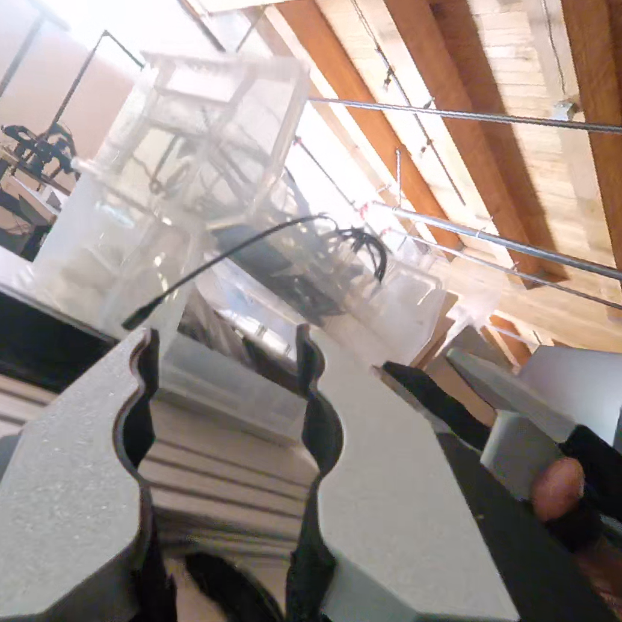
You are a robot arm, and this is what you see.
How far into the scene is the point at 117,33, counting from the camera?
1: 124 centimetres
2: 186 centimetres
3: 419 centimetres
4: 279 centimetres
3: 419 centimetres
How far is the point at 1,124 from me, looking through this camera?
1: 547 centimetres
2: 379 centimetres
2: 379 centimetres
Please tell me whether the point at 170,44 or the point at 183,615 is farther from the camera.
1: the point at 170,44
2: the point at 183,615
1: the point at 170,44
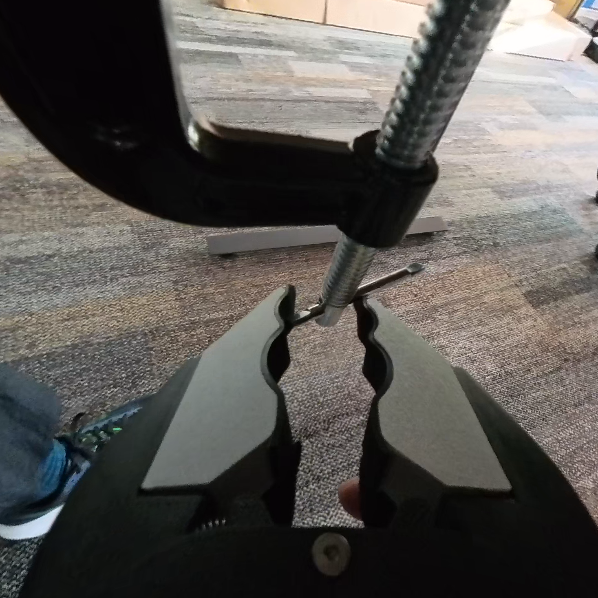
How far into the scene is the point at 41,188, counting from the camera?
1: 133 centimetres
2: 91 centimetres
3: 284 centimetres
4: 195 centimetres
2: 91 centimetres
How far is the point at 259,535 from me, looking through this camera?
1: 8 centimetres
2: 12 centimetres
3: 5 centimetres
3: 5 centimetres
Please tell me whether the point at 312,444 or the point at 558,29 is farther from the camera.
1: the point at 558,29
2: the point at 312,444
1: the point at 558,29
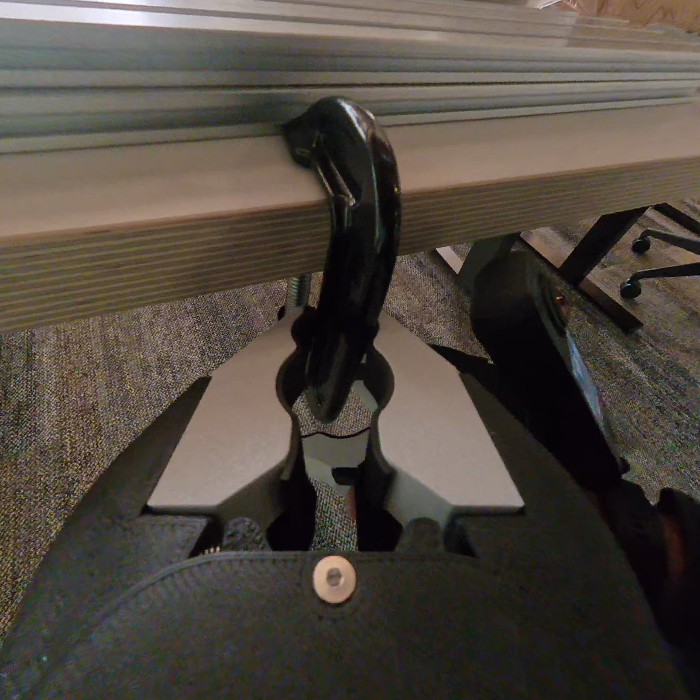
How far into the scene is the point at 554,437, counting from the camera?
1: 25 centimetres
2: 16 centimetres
2: 16 centimetres
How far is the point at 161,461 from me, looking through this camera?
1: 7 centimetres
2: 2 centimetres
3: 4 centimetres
1: 7 centimetres
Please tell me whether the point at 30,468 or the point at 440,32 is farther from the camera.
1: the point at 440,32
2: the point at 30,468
2: the point at 30,468
